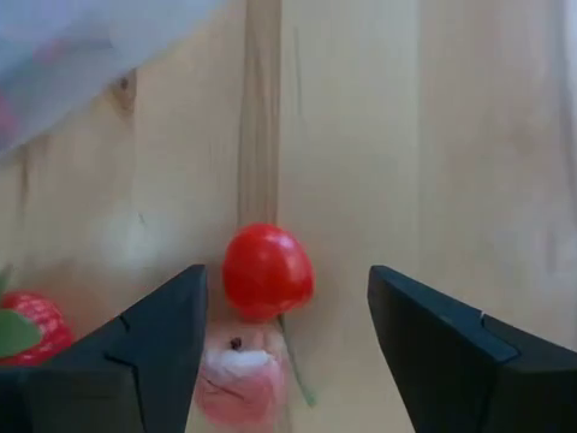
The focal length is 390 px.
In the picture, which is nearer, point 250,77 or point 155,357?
point 155,357

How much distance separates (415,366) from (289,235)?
45mm

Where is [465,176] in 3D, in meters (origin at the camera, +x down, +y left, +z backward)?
(-0.013, -0.055, -0.126)

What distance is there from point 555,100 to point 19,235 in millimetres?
171

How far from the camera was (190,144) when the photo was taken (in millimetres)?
116

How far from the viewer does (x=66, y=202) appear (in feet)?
0.360

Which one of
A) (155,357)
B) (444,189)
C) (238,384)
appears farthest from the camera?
(444,189)

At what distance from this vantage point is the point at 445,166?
0.412 feet

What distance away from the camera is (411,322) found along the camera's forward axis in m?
0.087

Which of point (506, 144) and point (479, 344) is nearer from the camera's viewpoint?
point (479, 344)

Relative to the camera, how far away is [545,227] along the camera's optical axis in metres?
0.129

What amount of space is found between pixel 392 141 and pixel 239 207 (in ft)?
0.169

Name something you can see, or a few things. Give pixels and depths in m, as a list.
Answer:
- strawberry (30, 327): 0.095 m
- pale pink fruit (238, 379): 0.105 m
- small red fruit (268, 271): 0.103 m

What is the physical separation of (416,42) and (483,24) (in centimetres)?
2.4

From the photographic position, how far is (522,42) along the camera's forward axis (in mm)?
131

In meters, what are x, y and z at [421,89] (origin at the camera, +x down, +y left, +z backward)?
(-0.040, -0.042, -0.126)

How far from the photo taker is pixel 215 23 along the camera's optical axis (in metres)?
0.119

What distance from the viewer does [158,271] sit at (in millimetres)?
112
